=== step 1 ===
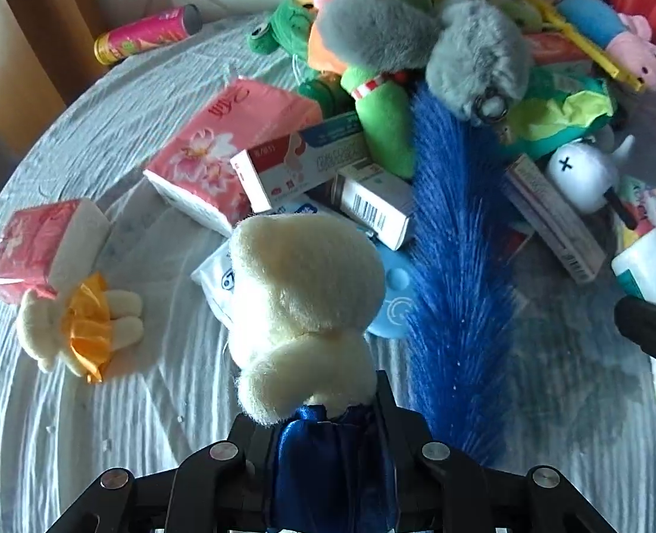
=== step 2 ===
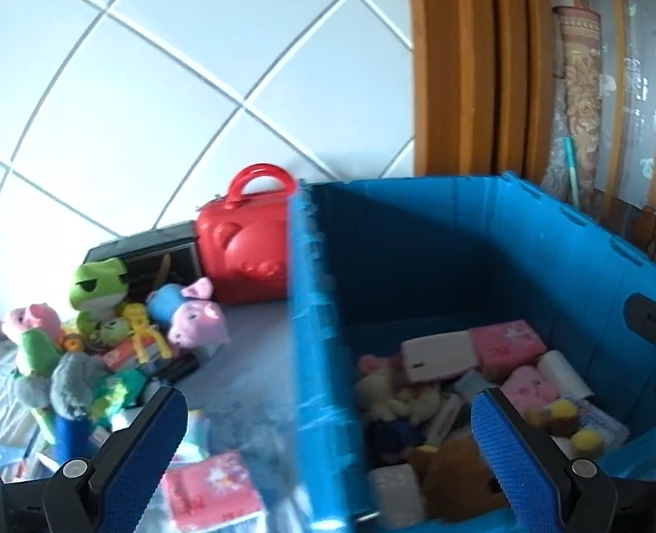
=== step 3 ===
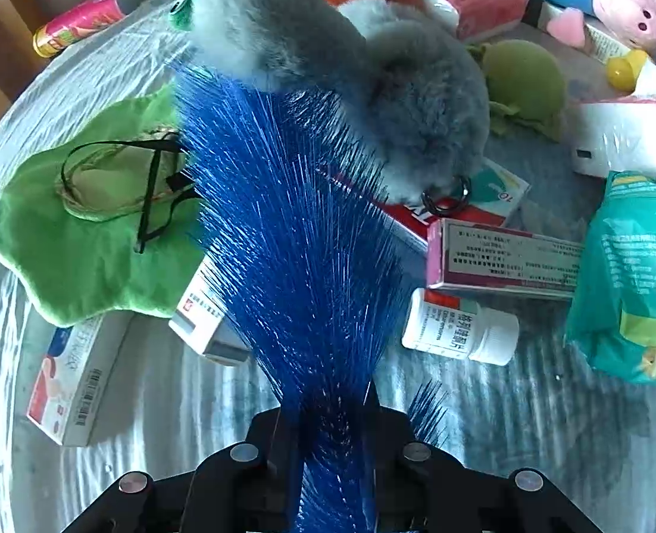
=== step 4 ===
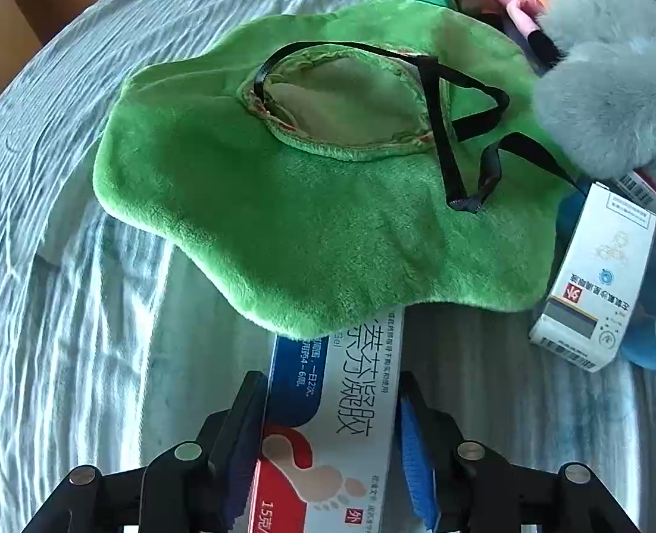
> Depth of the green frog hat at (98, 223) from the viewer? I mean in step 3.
Roughly 18.3 cm.
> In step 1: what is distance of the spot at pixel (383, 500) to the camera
Roughly 7.7 cm.
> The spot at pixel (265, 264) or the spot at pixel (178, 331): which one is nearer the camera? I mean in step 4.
The closer one is the spot at pixel (265, 264).
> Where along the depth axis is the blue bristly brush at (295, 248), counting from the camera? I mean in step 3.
Looks like 10.5 cm.
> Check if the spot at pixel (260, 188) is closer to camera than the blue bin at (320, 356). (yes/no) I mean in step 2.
no
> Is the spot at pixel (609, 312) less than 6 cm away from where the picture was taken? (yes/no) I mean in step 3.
no
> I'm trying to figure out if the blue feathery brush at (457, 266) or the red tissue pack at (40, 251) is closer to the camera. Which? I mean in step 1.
Pretty sure it's the blue feathery brush.
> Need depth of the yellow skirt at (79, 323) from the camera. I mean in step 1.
The yellow skirt at (79, 323) sits about 21.4 cm away.
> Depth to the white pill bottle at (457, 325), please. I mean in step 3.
I'd say 14.4 cm.
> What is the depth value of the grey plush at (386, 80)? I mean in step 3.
It's roughly 13.4 cm from the lens.
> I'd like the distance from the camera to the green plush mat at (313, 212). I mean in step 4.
About 11.2 cm from the camera.
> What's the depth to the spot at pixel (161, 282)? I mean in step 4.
Maybe 12.7 cm.
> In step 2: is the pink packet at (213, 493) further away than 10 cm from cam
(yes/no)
yes
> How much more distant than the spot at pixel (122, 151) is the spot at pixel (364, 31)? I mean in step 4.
Roughly 7.2 cm farther from the camera.
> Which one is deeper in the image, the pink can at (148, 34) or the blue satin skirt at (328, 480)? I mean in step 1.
The pink can is more distant.
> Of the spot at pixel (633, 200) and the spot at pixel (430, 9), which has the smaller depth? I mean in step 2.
The spot at pixel (430, 9) is nearer.
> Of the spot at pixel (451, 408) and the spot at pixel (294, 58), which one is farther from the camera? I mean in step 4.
It would be the spot at pixel (294, 58).
